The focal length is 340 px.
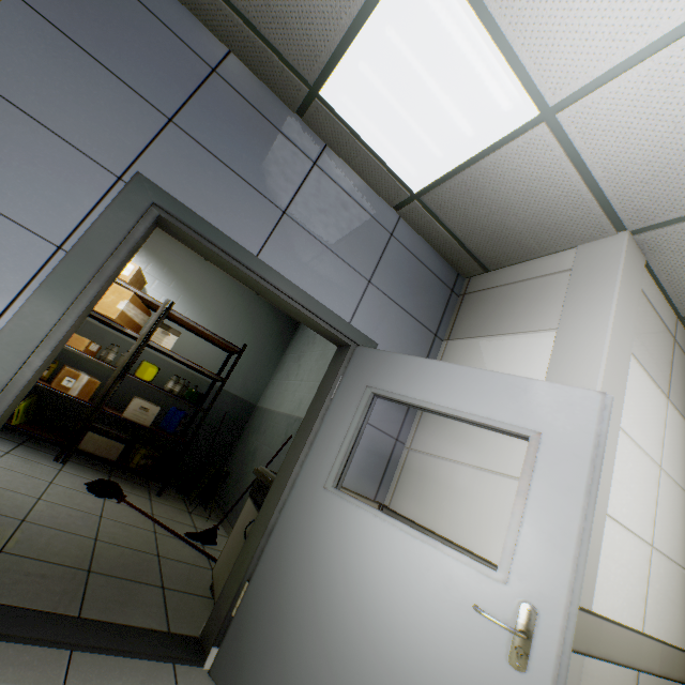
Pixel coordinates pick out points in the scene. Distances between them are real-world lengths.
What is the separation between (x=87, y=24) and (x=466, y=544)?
3.55m

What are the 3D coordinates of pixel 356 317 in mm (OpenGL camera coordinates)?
(110, 191, -2607)

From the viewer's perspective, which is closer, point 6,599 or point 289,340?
point 6,599

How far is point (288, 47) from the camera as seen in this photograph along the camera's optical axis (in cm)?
207

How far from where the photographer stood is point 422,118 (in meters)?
2.11

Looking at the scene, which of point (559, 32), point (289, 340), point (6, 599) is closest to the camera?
point (559, 32)

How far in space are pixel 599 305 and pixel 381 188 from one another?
1731 mm

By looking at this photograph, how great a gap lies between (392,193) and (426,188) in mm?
284

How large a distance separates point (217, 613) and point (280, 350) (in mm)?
4453

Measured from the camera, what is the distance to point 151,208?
192cm

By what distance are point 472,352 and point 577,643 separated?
174 centimetres

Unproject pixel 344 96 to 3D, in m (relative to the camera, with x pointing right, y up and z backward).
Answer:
(0.01, 1.57, -2.19)

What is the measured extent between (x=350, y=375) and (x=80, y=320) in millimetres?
1573

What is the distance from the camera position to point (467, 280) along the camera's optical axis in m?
3.26

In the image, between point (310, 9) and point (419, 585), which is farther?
point (310, 9)

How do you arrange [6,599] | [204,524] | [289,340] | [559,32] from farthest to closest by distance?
[289,340], [204,524], [6,599], [559,32]

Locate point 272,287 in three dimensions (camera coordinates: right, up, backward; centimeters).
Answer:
(-46, 36, -226)

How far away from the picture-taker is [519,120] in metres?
1.89

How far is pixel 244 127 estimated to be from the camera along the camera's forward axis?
225 cm

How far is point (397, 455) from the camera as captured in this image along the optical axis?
8.90 ft

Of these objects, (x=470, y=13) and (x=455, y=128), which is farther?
(x=455, y=128)

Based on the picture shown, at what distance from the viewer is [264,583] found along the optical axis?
6.26 feet

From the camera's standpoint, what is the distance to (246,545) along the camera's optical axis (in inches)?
86.7
